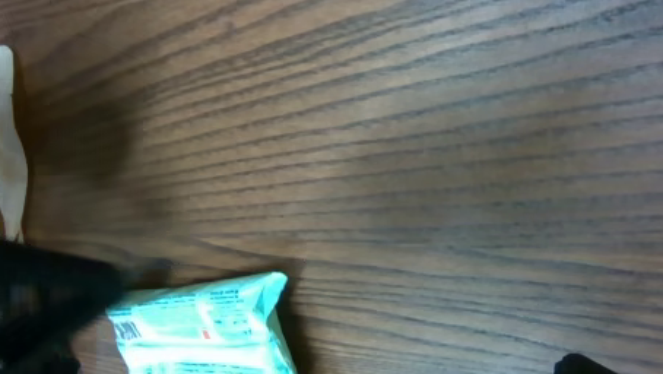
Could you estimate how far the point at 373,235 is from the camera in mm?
210

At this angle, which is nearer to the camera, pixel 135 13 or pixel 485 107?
pixel 485 107

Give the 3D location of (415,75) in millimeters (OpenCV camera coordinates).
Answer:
(33, -44, 188)

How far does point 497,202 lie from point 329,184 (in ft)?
0.234

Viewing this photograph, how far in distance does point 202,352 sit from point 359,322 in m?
0.082

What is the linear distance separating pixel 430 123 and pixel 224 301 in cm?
12.3

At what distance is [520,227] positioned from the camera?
185mm

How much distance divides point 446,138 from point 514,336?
8.8cm

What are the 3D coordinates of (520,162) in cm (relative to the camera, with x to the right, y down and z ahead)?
(7.2, -0.9, 18.0)

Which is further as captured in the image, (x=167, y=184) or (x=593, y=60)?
(x=167, y=184)

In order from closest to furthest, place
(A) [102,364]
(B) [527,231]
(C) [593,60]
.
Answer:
(C) [593,60] → (B) [527,231] → (A) [102,364]

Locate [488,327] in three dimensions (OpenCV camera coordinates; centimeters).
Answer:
(6.6, 6.0, 19.9)

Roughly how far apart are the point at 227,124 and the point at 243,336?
10.0cm

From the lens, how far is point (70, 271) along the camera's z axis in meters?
0.200

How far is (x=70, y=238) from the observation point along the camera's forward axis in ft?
0.933

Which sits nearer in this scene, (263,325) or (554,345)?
(554,345)

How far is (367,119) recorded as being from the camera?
19.9 centimetres

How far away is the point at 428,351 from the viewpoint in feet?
0.694

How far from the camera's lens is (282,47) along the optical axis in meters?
0.207

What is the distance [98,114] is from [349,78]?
14.4 cm

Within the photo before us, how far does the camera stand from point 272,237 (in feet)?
0.753

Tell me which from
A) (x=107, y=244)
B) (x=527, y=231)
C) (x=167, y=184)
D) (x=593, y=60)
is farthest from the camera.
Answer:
(x=107, y=244)

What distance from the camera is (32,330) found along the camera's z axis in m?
0.191
